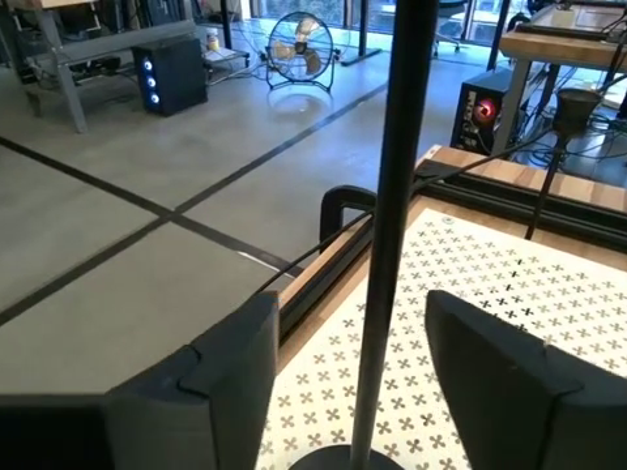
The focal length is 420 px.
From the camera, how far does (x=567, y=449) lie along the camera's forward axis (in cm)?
5.5

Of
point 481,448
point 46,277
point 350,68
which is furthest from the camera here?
point 350,68

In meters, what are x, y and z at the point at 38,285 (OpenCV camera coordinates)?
(-1.154, 0.211, 1.767)

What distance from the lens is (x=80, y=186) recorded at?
8.197 feet

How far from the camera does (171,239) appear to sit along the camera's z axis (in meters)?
2.051

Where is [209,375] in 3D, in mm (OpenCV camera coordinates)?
(-15, 21, 63)

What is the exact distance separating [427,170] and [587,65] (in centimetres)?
133.1

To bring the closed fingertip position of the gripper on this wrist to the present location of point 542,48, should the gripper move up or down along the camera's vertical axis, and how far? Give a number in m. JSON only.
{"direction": "up", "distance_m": 0.765}

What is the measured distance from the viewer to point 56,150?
2911mm

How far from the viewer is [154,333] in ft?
5.101

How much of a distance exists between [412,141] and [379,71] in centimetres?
503.8

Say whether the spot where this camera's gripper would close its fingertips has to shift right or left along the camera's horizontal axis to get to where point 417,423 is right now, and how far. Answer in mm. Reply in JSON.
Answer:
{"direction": "right", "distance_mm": 55}

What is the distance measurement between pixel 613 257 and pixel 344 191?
1.212 feet

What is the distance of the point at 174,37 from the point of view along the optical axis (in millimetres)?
3720

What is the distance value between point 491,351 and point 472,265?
0.335 meters

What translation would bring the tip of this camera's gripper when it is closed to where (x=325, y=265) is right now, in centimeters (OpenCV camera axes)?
(0.5, 1.8, 41.3)

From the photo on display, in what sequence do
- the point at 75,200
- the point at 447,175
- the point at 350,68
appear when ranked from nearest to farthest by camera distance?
the point at 447,175, the point at 75,200, the point at 350,68

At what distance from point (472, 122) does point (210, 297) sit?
193.2cm

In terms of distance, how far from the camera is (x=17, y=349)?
148.1cm

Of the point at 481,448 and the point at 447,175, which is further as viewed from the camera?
the point at 447,175

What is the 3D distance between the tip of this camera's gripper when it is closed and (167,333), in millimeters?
1584

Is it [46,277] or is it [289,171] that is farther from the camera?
[289,171]

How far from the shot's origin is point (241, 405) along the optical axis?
2.86 inches

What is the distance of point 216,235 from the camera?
2.090 metres

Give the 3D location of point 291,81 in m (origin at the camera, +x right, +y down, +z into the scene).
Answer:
(-0.222, -1.591, 4.397)

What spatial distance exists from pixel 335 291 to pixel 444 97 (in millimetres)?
3635

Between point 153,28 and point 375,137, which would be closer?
point 375,137
